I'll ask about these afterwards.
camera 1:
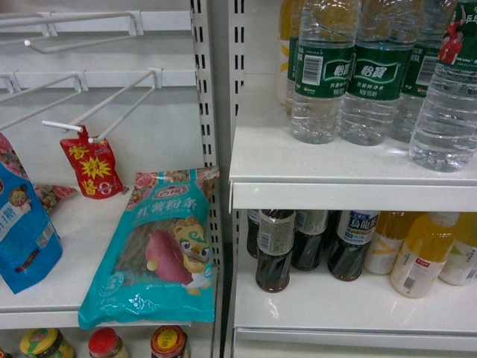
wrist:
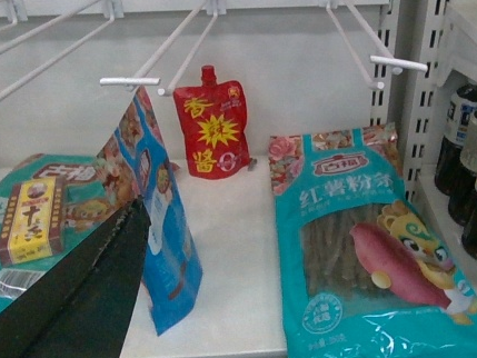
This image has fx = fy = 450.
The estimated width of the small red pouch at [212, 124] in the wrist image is 95 millimeters.
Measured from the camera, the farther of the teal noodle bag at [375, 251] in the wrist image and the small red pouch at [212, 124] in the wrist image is the small red pouch.
